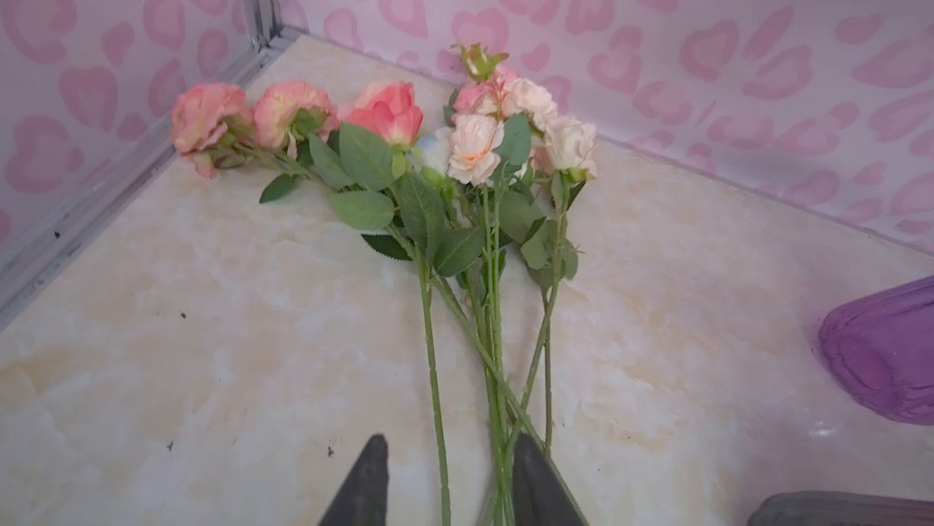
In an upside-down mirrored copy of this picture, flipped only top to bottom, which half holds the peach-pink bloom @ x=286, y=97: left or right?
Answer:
Left
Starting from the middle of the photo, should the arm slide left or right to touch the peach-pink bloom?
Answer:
Left
